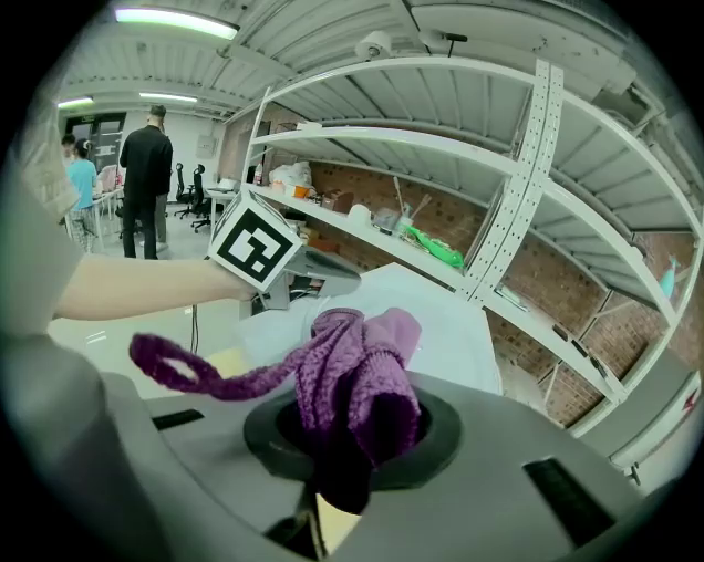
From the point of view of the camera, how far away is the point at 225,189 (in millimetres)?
2343

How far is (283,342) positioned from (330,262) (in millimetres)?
127

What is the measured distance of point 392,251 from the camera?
2.058 feet

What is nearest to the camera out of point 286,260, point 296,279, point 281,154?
point 286,260

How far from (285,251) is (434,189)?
4.118 feet

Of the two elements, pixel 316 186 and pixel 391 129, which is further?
pixel 316 186

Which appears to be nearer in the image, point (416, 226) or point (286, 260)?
point (286, 260)

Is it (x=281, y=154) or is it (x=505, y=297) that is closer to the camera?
(x=505, y=297)

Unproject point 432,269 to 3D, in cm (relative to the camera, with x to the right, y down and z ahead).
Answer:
(28.3, -4.2, 55.4)

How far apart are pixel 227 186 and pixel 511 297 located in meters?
3.893

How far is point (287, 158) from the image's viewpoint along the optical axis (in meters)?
1.824

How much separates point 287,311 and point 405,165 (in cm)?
114.2

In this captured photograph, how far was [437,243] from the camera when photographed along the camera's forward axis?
0.606 meters

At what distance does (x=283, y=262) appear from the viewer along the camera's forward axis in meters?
0.153

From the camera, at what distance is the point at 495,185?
53.9cm

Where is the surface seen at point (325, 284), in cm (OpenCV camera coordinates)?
(-3.3, 0.5, 21.2)

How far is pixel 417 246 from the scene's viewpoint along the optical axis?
656 millimetres

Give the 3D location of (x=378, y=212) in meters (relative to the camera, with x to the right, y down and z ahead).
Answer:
(0.140, -0.371, 0.867)

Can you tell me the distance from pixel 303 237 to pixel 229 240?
48.70 inches

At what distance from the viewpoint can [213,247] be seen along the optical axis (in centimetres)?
12.4

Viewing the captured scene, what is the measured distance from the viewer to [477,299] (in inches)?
19.06

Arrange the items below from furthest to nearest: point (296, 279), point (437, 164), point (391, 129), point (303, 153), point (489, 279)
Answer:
1. point (303, 153)
2. point (437, 164)
3. point (391, 129)
4. point (489, 279)
5. point (296, 279)

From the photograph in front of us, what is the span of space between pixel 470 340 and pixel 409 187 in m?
1.223
